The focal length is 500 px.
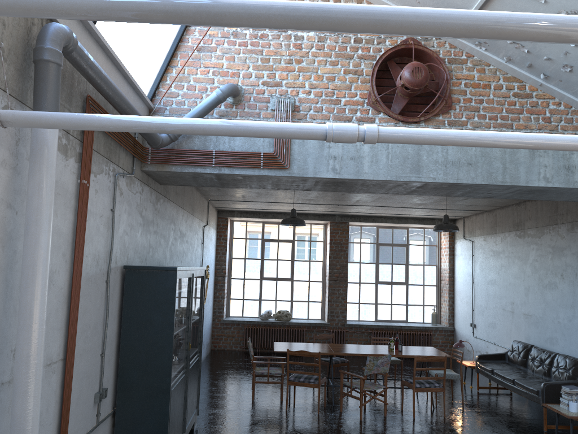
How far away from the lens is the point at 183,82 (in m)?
6.19

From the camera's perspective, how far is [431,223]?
14.4 m

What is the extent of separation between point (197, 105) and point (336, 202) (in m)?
6.36

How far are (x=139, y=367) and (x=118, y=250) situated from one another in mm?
1238

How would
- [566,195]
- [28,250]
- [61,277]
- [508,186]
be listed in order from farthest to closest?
1. [566,195]
2. [508,186]
3. [61,277]
4. [28,250]

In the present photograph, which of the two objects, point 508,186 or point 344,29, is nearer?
point 344,29

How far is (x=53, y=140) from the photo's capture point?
3023 millimetres

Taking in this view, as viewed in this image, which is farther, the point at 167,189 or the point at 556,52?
the point at 167,189

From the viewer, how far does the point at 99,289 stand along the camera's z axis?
15.4ft

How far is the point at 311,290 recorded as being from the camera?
14941 mm

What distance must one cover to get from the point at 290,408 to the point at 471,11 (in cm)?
781

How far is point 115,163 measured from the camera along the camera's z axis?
502 centimetres

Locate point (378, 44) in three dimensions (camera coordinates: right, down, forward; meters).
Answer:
(1.13, -2.18, 6.32)

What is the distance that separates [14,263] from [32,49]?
1.39 m

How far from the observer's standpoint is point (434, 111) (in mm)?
6208

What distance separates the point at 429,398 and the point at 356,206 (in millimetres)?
4800

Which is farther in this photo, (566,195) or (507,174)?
(566,195)

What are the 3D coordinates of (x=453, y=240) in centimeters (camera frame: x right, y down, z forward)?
(475, 68, 1444)

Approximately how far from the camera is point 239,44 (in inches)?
247

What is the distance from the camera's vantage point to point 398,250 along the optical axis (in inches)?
596

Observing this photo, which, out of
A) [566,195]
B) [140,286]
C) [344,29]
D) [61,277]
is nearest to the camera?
[344,29]

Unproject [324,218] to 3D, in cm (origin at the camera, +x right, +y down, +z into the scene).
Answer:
(101, 6, 1429)

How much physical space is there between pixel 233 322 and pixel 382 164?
9.03 m
